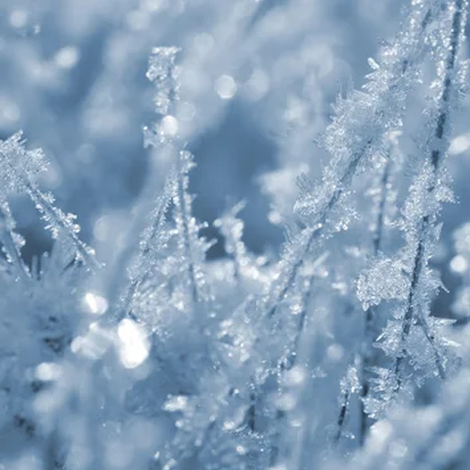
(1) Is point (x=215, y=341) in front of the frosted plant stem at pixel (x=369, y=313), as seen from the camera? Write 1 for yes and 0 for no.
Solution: 1
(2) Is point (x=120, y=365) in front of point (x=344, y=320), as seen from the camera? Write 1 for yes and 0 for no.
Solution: 1
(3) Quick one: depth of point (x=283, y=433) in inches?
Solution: about 6.6 inches
